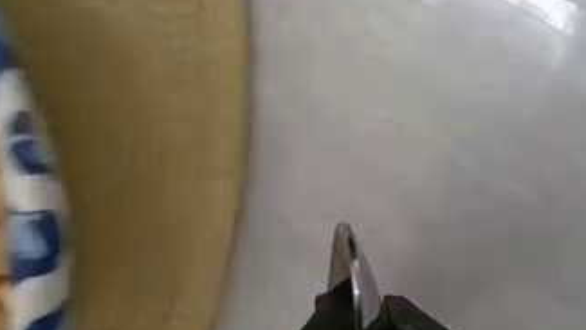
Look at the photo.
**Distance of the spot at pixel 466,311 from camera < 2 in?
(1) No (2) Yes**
1

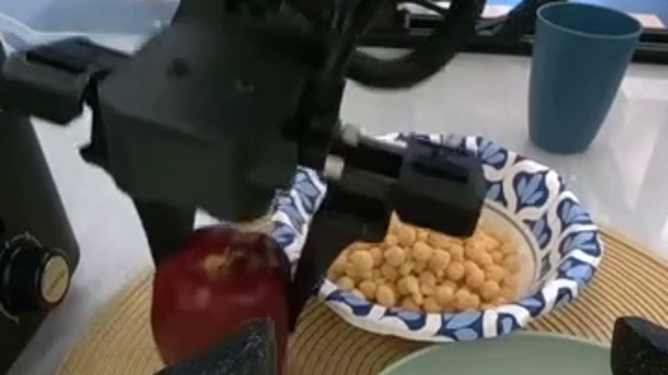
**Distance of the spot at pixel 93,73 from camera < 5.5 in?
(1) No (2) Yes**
1

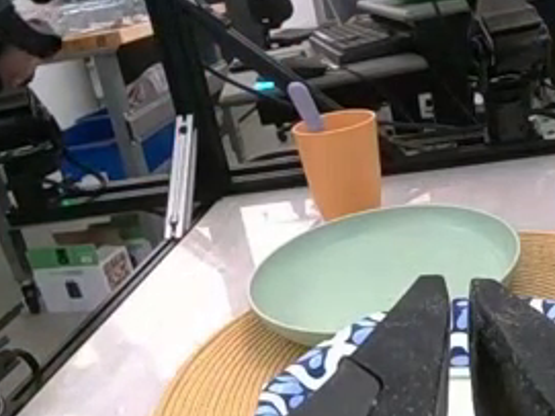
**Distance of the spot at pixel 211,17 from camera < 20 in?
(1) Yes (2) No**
2

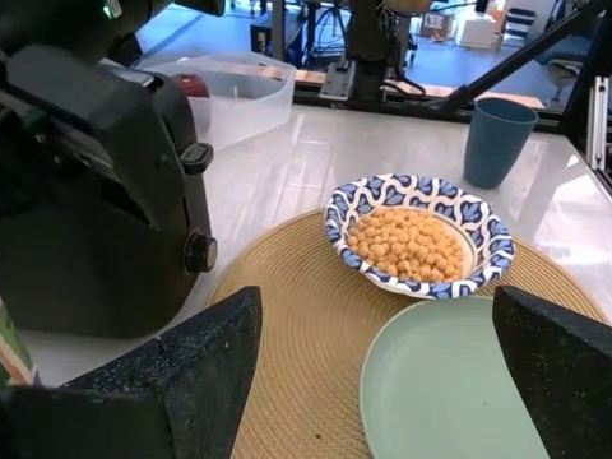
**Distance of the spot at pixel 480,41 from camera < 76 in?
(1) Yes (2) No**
2

